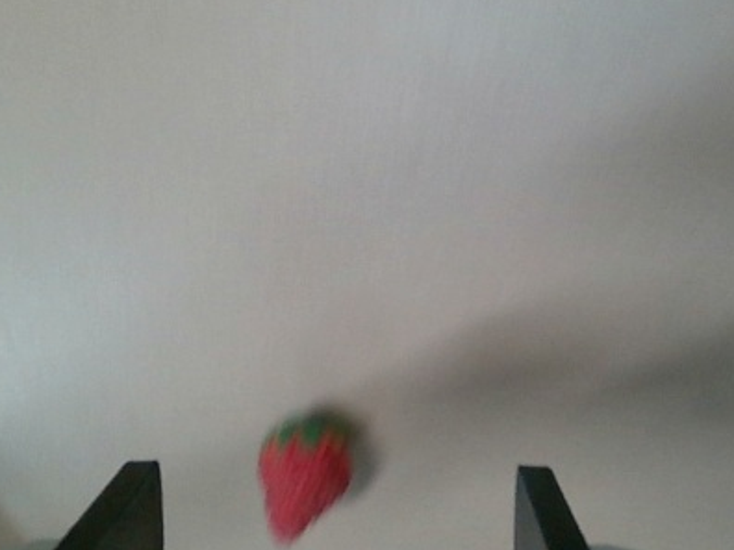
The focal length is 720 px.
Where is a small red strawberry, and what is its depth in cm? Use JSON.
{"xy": [304, 462], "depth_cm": 24.6}
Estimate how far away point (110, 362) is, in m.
0.287
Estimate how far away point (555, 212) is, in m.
0.203
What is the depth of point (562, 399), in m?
0.216
